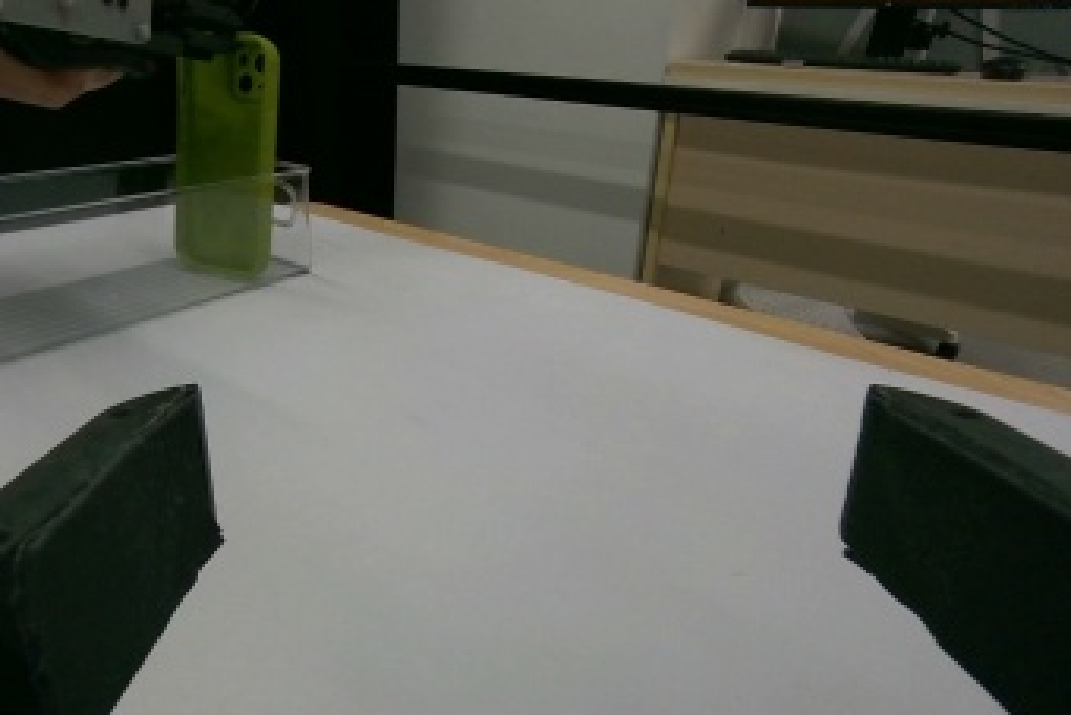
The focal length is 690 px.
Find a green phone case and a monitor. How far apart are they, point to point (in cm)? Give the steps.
Green phone case: at (231, 83), depth ≈ 42.9 cm
Monitor: at (886, 29), depth ≈ 156.6 cm
Gap across the image ≈ 127.0 cm
Depth gap = 156.6 - 42.9 = 113.7 cm
Distance = √(gap across the image² + depth gap²) = √(127.0² + 113.7²) = 170.5 cm
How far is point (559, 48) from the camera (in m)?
1.489
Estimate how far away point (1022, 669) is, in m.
0.070
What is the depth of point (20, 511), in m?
0.063
